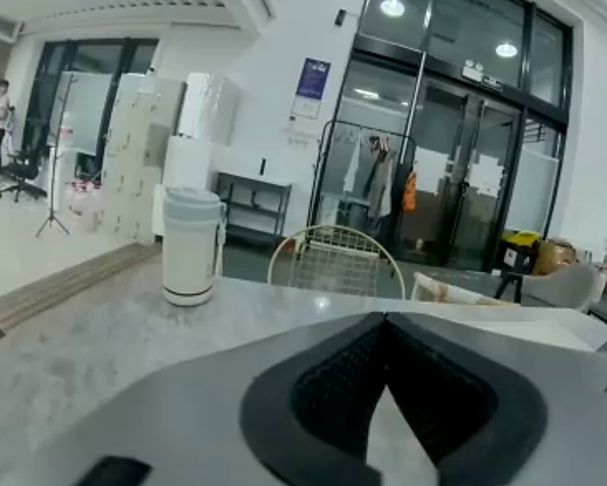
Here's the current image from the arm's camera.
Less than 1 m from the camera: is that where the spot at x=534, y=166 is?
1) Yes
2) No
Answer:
2)
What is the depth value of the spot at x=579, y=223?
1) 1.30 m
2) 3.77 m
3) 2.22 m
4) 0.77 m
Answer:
3)
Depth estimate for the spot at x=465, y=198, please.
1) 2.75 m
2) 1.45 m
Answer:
1)
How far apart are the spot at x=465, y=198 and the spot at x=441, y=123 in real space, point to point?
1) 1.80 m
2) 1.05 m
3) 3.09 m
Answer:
2)
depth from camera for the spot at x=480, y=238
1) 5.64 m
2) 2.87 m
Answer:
2)
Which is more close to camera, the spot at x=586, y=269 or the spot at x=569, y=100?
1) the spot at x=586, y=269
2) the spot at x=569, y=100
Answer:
1)
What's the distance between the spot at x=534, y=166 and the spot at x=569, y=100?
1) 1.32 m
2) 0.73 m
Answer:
1)
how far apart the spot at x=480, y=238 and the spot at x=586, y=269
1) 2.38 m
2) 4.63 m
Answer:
1)
